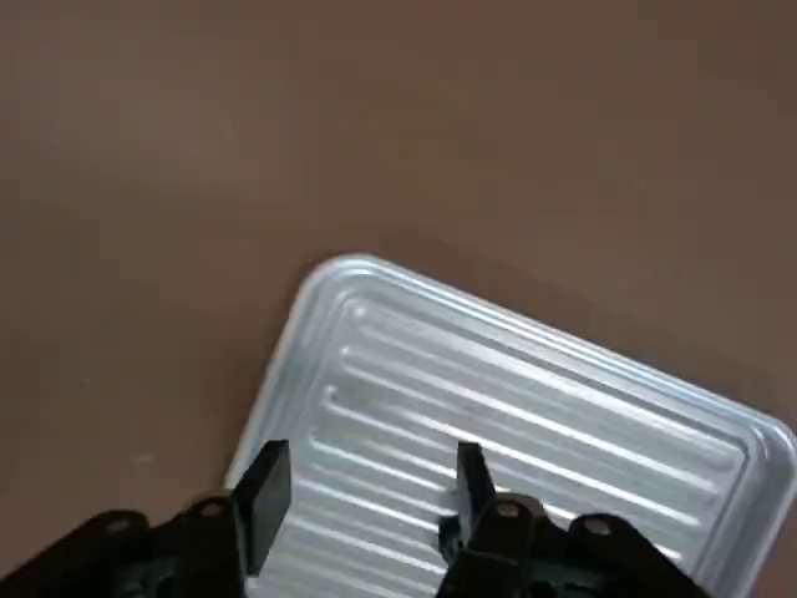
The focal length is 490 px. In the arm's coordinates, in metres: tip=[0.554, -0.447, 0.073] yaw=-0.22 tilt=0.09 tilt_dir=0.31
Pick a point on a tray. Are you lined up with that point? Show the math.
Tray: pixel (396, 366)
Where the gripper would land: (374, 399)
Error right in the picture ≈ 0.011 m
Error up in the picture ≈ 0.016 m
Picture right, in the arm's axes = (cos(yaw), sin(yaw)) = (cos(-0.22), sin(-0.22)) = (0.976, -0.218)
Picture up, in the arm's axes = (-sin(yaw), cos(yaw)) = (0.218, 0.976)
Move = error right · picture right + error up · picture up = 0.011 · (0.976, -0.218) + 0.016 · (0.218, 0.976) = (0.014, 0.013) m
Goal = tip + move = (0.554, -0.447) + (0.014, 0.013) = (0.568, -0.434) m
Length of the move = √(0.014² + 0.013²) = 0.019 m
Lined up (within 0.02 m)? 0.019 < 0.02, so yes
